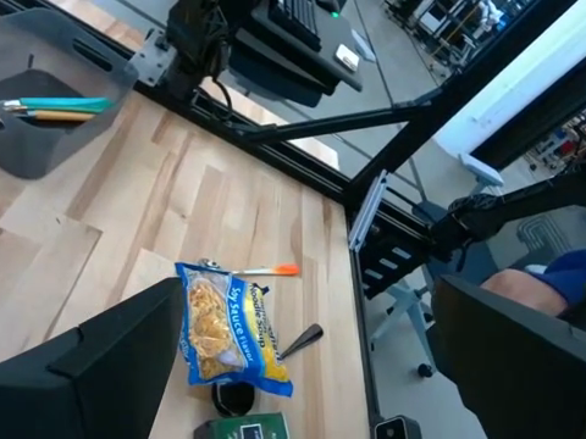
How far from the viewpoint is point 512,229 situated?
1.98 metres

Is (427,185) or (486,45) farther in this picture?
(427,185)

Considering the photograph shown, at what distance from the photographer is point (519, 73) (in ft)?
13.21

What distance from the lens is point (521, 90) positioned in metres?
4.09

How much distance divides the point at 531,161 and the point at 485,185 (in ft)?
12.34

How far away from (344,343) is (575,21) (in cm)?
451.6

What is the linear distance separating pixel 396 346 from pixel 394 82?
3.48 m

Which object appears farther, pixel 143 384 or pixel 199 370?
pixel 199 370

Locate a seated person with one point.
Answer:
(546, 287)

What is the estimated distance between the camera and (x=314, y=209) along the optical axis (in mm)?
694

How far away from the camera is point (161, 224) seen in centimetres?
47.3

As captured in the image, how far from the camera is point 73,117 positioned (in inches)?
18.67

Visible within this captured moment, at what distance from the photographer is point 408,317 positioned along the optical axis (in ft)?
7.05

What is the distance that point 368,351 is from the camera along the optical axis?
0.54 m

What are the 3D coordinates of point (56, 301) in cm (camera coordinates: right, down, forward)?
(-21.5, 7.5, 34.6)

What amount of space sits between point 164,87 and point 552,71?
4.51 metres

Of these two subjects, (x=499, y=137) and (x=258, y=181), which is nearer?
(x=258, y=181)

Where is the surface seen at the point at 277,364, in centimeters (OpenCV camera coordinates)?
(-1.6, 14.5, 39.4)
